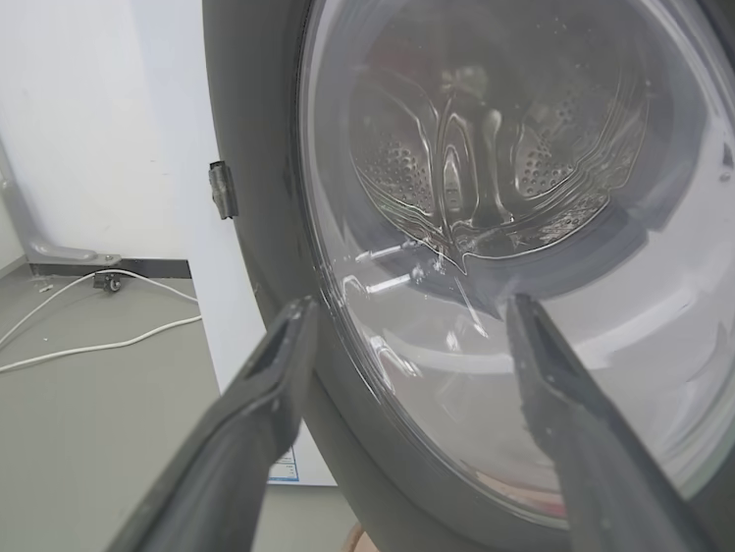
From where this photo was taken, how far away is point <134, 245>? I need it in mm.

1204 mm

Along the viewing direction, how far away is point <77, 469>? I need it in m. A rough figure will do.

0.75 m

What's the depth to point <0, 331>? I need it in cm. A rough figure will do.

108 cm

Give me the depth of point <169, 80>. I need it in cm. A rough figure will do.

41 cm

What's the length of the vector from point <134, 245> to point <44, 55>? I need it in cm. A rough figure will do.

42 cm

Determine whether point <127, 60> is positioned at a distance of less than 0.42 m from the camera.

No

